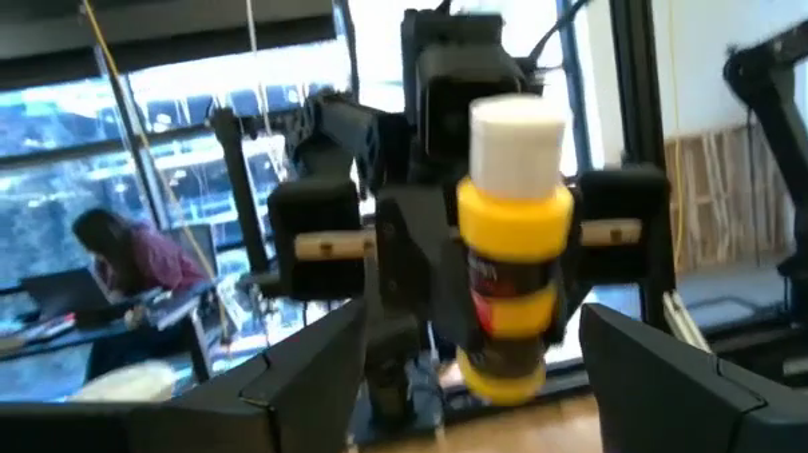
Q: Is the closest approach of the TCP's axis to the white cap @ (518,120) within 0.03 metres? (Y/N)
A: N
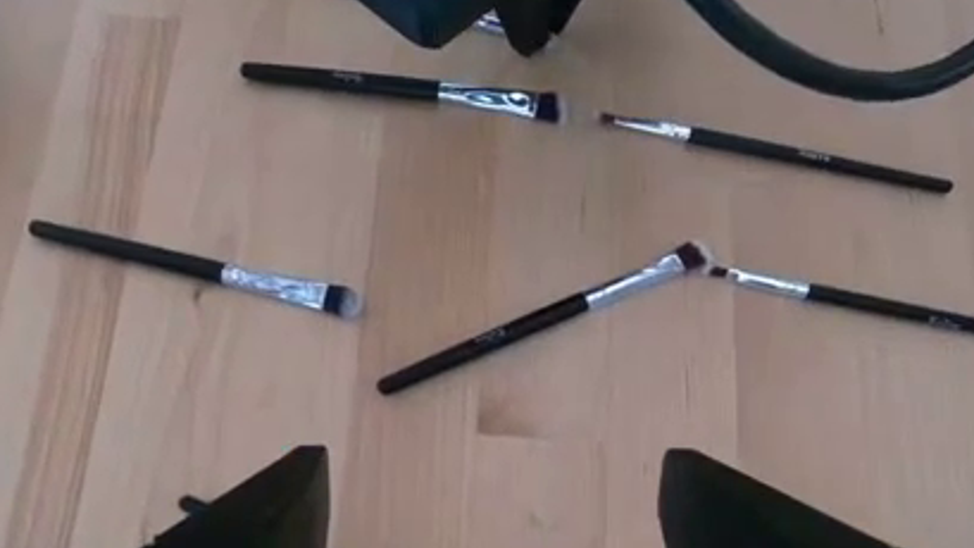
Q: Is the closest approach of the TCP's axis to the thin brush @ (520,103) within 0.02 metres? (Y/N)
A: N
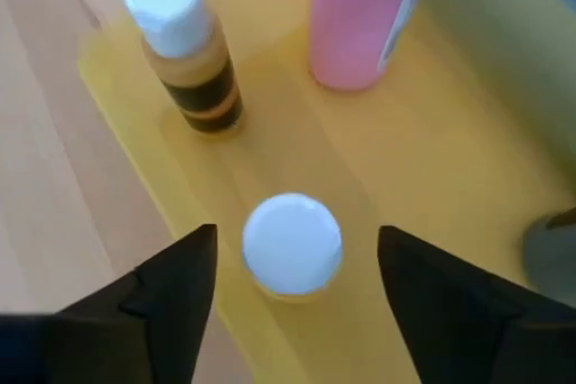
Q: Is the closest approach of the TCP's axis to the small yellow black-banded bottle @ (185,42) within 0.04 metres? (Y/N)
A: N
